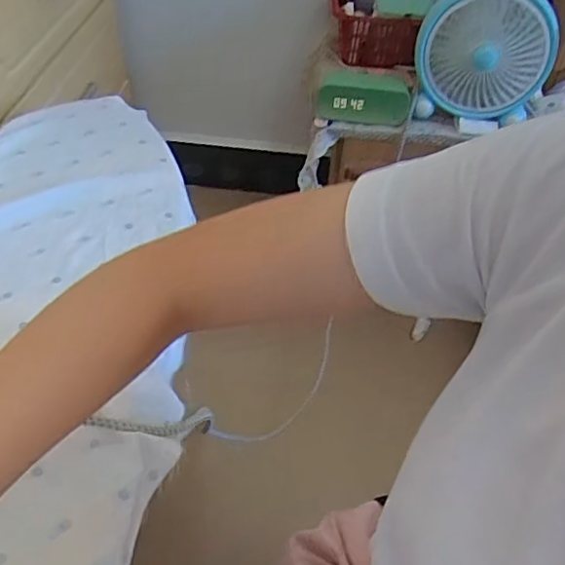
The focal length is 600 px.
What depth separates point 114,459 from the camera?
0.448 m

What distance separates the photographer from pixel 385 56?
1126 mm

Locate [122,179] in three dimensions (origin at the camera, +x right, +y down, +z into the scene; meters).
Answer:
(-0.180, -0.116, 0.669)

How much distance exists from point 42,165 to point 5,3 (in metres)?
0.315

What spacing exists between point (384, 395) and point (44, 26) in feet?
2.671

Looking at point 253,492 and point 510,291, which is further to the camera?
point 253,492

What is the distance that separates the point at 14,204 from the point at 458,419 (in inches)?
19.95

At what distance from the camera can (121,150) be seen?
71.4 centimetres

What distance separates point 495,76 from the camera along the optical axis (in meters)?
0.938

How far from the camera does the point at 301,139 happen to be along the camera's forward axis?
1.540m

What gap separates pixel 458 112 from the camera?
981 mm

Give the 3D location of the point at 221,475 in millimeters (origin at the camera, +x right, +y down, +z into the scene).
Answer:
(-84, 265, 817)

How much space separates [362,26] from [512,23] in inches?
11.66

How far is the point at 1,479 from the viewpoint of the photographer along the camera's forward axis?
29.7 cm

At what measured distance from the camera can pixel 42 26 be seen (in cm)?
98.3

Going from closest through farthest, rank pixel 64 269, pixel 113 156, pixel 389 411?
1. pixel 64 269
2. pixel 113 156
3. pixel 389 411

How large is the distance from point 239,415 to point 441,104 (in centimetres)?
59.4

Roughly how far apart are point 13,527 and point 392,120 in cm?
82.3

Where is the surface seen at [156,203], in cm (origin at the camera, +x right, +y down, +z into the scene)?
(-13.8, -8.7, 65.0)

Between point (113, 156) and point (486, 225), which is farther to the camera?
point (113, 156)

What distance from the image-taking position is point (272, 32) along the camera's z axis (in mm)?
1215

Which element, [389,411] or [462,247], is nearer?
[462,247]

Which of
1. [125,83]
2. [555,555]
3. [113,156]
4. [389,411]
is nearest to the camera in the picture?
[555,555]
